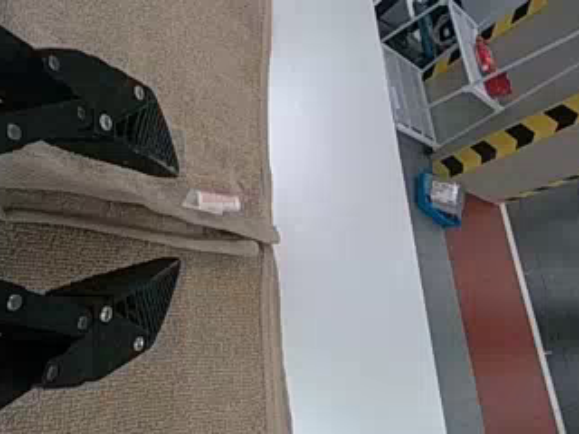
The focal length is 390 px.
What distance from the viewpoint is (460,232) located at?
7.157ft

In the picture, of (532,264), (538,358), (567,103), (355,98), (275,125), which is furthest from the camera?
(532,264)

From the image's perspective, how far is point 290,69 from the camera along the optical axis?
381mm

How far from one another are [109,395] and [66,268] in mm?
65

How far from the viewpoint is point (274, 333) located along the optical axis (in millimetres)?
254

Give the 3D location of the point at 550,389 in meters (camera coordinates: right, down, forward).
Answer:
(1.591, 1.054, 2.276)

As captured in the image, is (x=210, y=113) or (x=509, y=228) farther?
(x=509, y=228)

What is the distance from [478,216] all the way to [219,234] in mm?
2486

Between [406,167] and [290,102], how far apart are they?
1.778 meters

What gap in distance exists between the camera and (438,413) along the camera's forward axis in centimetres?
34.2

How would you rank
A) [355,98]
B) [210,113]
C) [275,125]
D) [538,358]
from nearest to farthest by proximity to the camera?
[210,113], [275,125], [355,98], [538,358]

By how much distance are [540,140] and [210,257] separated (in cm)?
203.2

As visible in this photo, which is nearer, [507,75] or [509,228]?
[507,75]

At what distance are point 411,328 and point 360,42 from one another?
0.343 m

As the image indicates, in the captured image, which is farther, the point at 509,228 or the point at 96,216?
the point at 509,228

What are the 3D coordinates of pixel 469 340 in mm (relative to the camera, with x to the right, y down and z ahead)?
(886, 610, 1873)

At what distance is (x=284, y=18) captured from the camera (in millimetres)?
405

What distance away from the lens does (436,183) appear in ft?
6.493

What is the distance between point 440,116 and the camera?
2175 mm

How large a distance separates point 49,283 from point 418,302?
30.8 cm

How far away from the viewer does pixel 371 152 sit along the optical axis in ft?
1.364

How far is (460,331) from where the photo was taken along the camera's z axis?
6.085 feet

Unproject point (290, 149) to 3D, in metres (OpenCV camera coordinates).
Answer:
(0.001, -0.059, 0.343)
